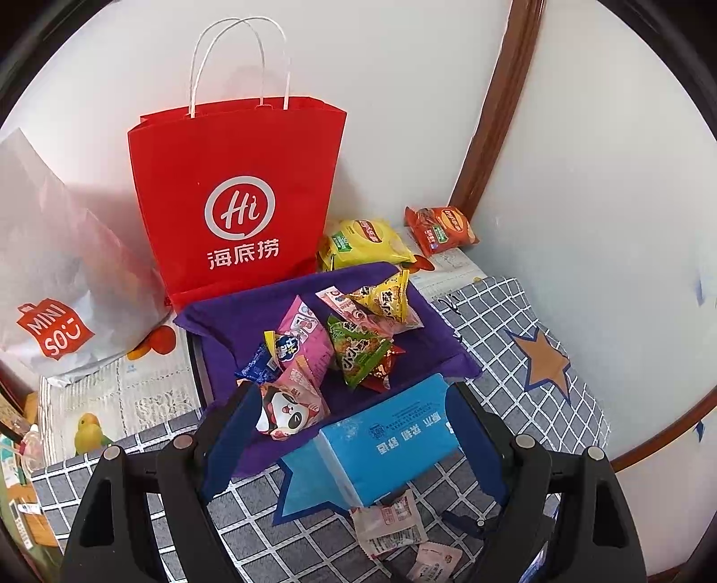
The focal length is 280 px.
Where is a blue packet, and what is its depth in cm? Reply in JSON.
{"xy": [262, 369], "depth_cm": 30.0}
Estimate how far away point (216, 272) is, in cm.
32.6
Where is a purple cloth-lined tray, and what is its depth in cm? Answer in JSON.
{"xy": [230, 324], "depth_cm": 35.1}
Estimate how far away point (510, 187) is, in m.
0.559
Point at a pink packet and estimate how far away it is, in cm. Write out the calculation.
Location: (339, 302)
Opposite edges: (325, 302), (421, 327)
Apparent size = √((421 − 325)² + (327 − 302)²) = 99 px
Real size ≈ 14.3 cm
Distance from the camera = focal length × real size ÷ apparent size = 280 × 14.3 ÷ 99 = 40.4 cm
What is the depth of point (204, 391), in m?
0.272
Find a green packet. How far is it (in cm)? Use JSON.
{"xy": [359, 349], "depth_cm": 31.6}
